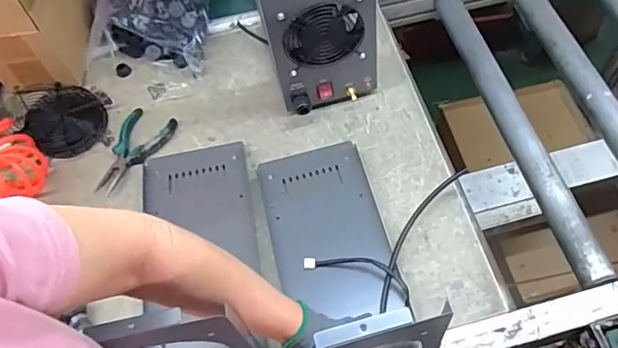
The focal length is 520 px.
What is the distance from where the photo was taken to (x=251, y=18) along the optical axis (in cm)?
98.4

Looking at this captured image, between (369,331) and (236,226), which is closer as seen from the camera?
(369,331)

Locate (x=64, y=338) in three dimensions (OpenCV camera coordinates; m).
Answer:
(-0.159, 0.107, 0.350)

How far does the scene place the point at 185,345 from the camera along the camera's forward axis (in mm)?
672

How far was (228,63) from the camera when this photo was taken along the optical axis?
94.4cm

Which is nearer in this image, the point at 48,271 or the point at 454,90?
the point at 48,271

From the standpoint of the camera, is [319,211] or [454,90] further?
[454,90]

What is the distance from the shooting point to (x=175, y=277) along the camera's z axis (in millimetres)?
460

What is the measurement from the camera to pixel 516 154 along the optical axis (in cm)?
80.2

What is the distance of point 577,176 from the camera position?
986mm

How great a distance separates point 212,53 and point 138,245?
1.970ft

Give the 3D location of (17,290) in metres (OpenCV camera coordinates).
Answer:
(-0.171, 0.069, 0.319)

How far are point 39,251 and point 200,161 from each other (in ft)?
1.563

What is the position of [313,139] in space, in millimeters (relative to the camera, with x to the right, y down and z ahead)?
(9, -54, 825)

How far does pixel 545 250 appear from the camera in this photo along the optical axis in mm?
1131

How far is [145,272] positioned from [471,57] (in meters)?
0.690

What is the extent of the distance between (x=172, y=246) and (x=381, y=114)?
1.548 feet

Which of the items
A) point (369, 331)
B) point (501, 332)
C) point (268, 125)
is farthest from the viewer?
point (268, 125)

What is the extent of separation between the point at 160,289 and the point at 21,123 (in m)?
0.588

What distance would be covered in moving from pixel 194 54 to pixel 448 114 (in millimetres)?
710

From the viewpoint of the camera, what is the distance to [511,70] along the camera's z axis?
6.255 feet

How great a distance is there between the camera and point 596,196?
1052mm

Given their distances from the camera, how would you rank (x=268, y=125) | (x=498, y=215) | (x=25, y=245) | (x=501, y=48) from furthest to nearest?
(x=501, y=48) → (x=498, y=215) → (x=268, y=125) → (x=25, y=245)
